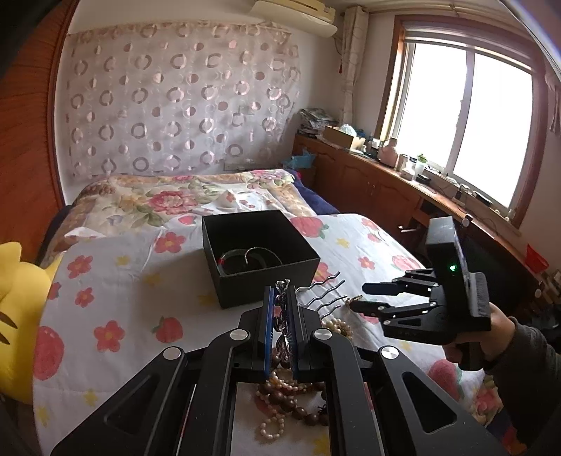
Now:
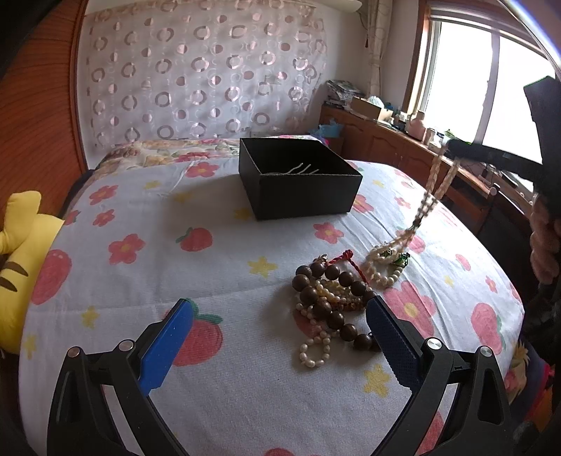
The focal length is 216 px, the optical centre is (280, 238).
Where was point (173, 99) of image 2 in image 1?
[148, 131]
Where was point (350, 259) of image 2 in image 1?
hidden
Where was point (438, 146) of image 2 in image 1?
[411, 173]
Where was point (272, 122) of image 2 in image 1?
[246, 153]
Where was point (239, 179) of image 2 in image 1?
[203, 255]
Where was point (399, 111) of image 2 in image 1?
[372, 138]
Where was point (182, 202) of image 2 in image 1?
[152, 286]
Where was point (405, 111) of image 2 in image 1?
[378, 137]
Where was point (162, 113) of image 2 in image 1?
[137, 145]
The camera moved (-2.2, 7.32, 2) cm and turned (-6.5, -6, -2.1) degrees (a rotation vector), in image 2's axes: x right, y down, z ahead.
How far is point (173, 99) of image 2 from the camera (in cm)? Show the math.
Same point in image 1: (148, 131)
Lens distortion: too large to triangulate
Depth ≈ 144.5 cm
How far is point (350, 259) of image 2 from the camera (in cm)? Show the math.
Same point in image 1: hidden, so can't triangulate
Depth ≈ 20.7 cm
